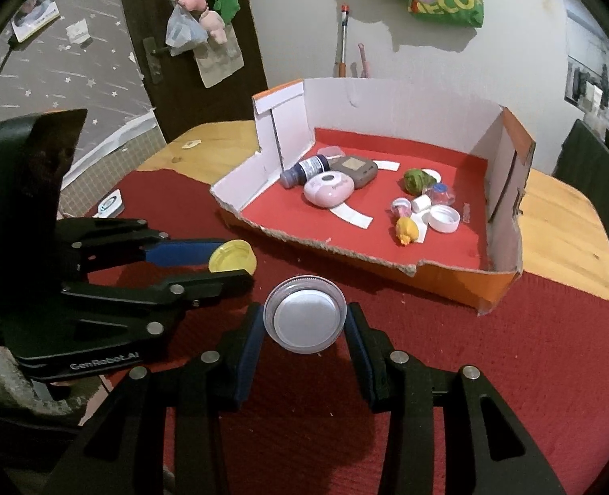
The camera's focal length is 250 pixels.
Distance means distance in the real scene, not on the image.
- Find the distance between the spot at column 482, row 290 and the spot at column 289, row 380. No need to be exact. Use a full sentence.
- Between the spot at column 482, row 290 and the spot at column 289, row 380, the distance is 0.14 metres.
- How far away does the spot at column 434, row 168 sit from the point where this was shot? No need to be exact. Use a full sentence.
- The spot at column 434, row 168 has a depth from the camera of 0.28 metres.
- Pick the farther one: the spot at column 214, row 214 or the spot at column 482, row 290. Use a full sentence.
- Between the spot at column 214, row 214 and the spot at column 482, row 290, the greater distance from the camera belongs to the spot at column 214, row 214.
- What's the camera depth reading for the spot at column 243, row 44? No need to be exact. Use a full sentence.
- The range from the camera to the spot at column 243, row 44 is 1.09 metres.
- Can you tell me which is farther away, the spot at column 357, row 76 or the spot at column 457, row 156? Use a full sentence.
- Depth comparison of the spot at column 357, row 76 and the spot at column 457, row 156: the farther is the spot at column 357, row 76.
